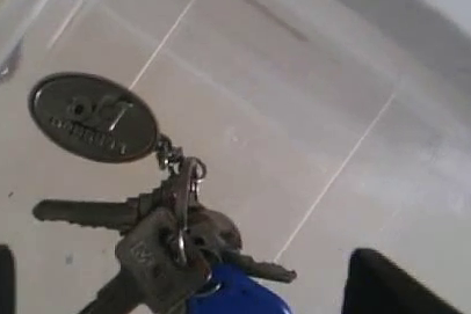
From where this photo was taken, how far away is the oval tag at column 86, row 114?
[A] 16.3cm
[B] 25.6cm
A
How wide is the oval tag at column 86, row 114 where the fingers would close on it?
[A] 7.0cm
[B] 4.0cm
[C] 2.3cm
C
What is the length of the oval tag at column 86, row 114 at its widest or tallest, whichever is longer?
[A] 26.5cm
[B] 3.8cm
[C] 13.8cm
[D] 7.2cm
B
